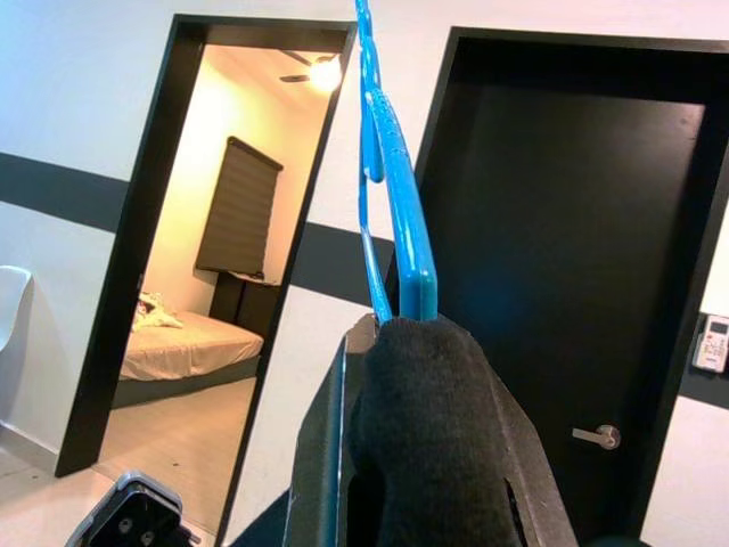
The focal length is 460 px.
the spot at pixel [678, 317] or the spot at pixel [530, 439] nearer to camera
The spot at pixel [530, 439].
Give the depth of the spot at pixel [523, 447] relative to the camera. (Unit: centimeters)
Roughly 7.6 cm.
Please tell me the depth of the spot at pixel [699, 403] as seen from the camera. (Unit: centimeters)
Roughly 108.8 cm.
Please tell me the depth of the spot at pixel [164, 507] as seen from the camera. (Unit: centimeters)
Roughly 25.1 cm.
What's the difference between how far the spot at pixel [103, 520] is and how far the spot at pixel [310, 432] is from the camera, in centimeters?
Roughly 15.6 cm.
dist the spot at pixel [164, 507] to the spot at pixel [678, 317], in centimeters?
Roughly 128.8 cm.
